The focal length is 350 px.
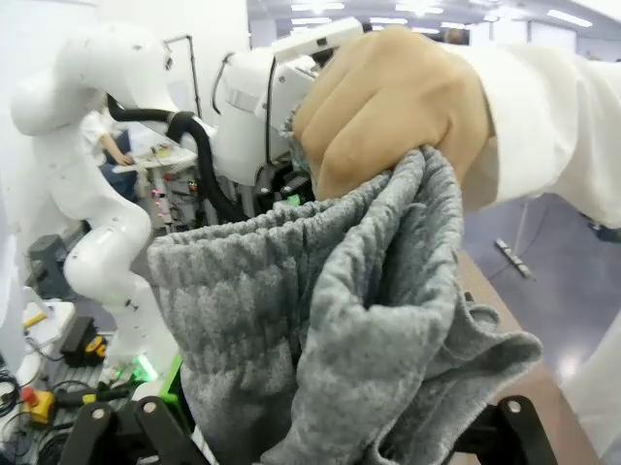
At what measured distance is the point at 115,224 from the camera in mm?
628

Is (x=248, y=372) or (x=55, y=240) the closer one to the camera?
(x=248, y=372)

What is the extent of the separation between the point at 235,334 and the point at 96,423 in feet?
0.162

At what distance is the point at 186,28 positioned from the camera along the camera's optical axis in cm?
305.4

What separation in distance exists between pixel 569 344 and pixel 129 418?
85.18 inches

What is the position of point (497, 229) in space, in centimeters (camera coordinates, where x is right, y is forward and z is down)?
(157.4, 269.4, -11.6)

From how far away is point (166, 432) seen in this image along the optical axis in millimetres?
77

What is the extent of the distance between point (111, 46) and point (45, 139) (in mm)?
250

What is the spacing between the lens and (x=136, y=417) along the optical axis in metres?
0.083

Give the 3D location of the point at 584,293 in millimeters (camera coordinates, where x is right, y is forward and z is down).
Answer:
(1857, 1862, 341)

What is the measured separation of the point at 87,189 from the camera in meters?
0.606

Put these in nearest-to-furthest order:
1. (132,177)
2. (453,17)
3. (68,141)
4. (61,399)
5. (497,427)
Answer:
(497,427) → (68,141) → (61,399) → (132,177) → (453,17)

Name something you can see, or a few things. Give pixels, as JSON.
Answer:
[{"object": "pants", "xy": [320, 310]}]

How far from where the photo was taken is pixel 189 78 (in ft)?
7.234

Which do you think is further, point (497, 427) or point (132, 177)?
point (132, 177)

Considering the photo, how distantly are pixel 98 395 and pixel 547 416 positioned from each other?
0.874 m

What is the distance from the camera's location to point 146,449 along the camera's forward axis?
0.081 metres

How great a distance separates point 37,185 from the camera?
7.578 feet
